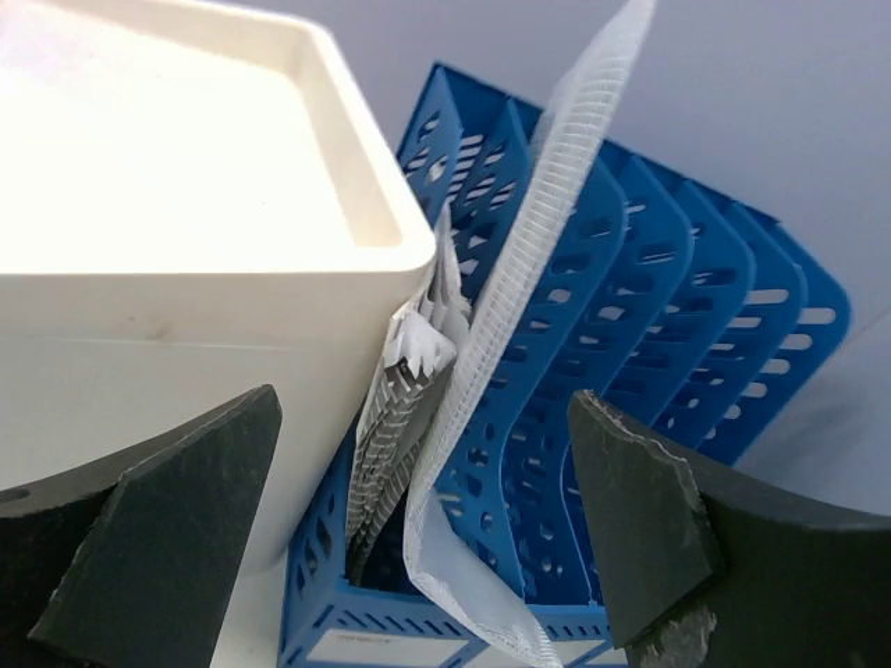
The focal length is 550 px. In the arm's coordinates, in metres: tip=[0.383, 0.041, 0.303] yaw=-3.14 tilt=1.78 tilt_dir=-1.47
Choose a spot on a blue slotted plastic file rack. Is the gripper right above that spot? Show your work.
Blue slotted plastic file rack: pixel (648, 272)
Spot straight below the gripper: (366, 496)
Gap right in the picture ≈ 0.154 m
Gap up in the picture ≈ 0.201 m
Picture right, in the arm's axes = (cos(yaw), sin(yaw)) = (cos(-3.14), sin(-3.14)) = (-1.000, -0.002)
Picture up, in the arm's axes = (-sin(yaw), cos(yaw)) = (0.002, -1.000)
Move = gap right × picture right + gap up × picture up = 0.154 × (-1.000, -0.002) + 0.201 × (0.002, -1.000) = (-0.154, -0.201) m
Target = tip + move = (0.383, 0.041) + (-0.154, -0.201) = (0.229, -0.160) m
Length of the move = √((-0.154)² + (-0.201)²) = 0.253 m
Lined up (within 0.02 m)? 0.253 ≥ 0.02, so no
